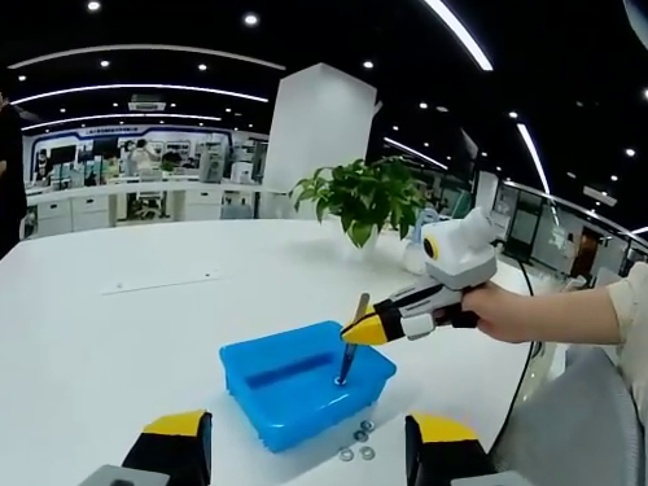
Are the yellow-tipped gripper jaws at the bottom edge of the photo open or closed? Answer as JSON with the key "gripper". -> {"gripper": "open"}
Is it the potted plant at column 364, row 195 or the spot at pixel column 346, row 423 that's farther from the camera? -> potted plant at column 364, row 195
What's the camera depth reading for the washers at column 359, row 436 in cm? -> 22.9
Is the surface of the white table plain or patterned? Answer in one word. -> plain
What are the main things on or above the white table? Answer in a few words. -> blue tray, metal washers, leafy plant, hand-held gripper
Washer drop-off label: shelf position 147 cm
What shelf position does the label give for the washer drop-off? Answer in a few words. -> 147 cm
